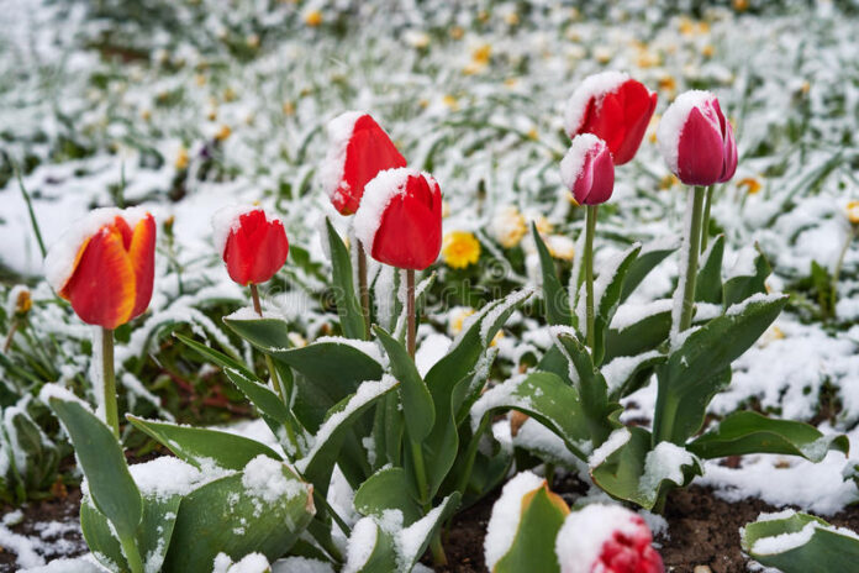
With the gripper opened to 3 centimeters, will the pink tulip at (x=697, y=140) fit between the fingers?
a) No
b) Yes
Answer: a) No
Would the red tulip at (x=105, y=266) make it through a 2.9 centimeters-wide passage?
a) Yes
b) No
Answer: b) No
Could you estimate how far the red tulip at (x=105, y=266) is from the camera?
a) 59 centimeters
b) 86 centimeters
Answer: a) 59 centimeters
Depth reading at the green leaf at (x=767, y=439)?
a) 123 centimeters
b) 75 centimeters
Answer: b) 75 centimeters
